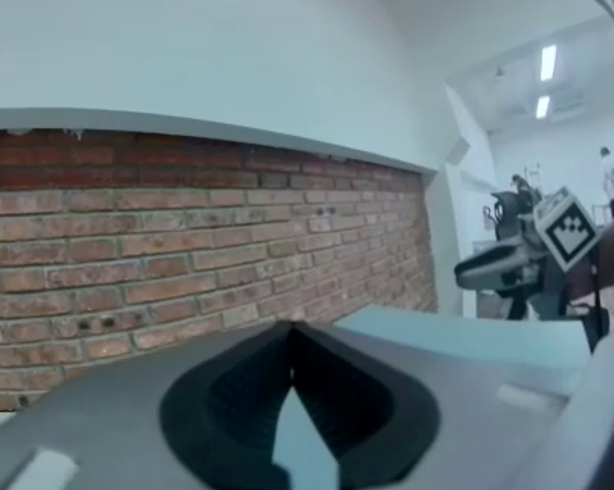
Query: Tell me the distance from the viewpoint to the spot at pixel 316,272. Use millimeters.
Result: about 830 millimeters
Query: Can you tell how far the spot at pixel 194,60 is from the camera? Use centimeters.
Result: about 41.5 centimeters
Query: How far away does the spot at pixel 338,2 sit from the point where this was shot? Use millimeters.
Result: about 862 millimeters
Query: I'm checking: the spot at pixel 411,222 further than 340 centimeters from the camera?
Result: no
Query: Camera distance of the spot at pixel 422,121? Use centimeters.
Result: about 136.6 centimeters
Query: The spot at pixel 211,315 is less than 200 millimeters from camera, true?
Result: no
